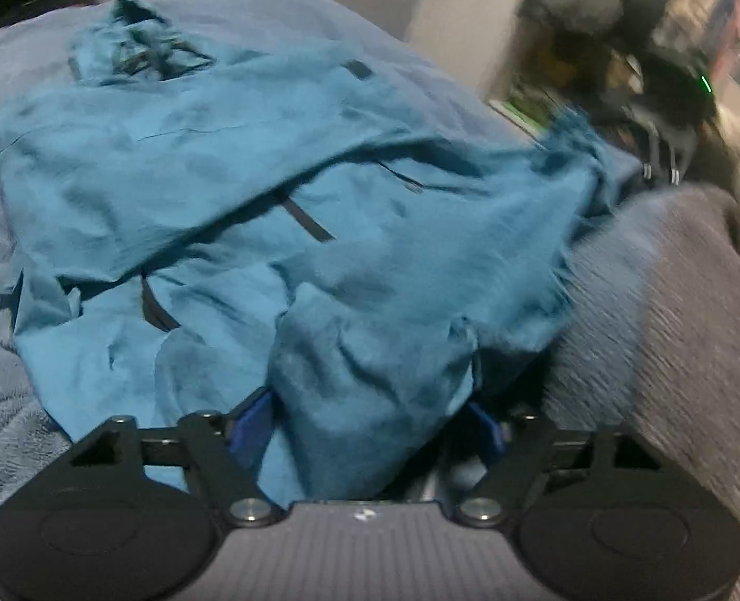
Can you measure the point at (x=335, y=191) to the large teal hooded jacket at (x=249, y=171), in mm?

83 millimetres.

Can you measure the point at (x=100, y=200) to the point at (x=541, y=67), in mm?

1985 millimetres.

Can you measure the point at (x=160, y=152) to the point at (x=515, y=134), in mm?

577 millimetres.

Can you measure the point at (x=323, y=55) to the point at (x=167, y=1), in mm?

667 millimetres.

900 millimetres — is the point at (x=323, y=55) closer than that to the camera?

Yes.

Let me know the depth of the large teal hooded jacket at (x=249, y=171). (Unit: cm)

33.7 centimetres.

